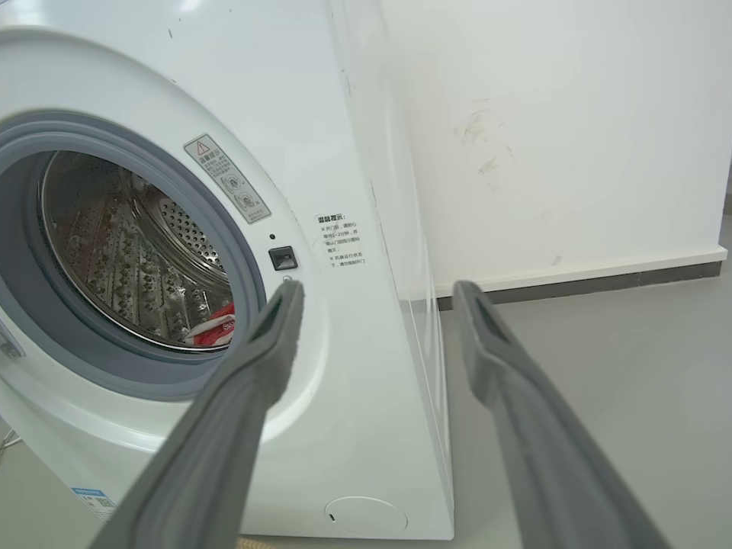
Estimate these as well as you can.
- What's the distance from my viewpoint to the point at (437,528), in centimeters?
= 51.2
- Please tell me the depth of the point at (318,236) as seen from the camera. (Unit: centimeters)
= 30.9
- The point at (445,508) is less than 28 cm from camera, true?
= no
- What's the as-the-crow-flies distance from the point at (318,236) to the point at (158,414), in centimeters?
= 37.1
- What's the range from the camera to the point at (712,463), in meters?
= 0.527
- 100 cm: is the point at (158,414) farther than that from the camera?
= no
